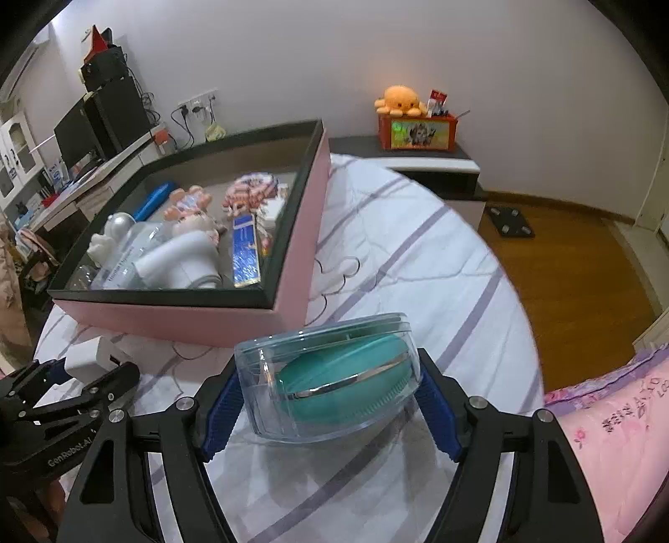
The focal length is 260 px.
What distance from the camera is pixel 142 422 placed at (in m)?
0.06

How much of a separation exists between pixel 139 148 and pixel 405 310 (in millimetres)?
1354

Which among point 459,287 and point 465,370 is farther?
point 459,287

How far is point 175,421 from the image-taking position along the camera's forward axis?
6.3 centimetres

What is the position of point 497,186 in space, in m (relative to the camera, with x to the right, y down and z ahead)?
(1.018, -0.603, 1.231)

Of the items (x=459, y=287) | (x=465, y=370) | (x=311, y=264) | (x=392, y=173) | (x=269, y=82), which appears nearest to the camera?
(x=465, y=370)

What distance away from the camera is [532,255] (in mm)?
1011

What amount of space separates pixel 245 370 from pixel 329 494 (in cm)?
7.4

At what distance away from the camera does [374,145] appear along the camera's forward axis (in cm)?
100.0

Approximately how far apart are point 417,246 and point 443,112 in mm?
1090

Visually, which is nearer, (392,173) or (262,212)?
(262,212)

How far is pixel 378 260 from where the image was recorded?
177mm

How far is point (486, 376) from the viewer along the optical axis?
4.60 inches

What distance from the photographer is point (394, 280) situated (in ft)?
0.54

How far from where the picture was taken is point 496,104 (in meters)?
0.84

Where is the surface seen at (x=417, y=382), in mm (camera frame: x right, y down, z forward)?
(35, 38, 93)

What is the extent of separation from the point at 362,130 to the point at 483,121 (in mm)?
650

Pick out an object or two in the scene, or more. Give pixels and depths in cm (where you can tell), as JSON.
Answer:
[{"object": "low cabinet", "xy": [431, 167], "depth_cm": 84.4}, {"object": "clear round jar", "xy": [335, 368]}, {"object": "pink pillow", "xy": [619, 426]}]
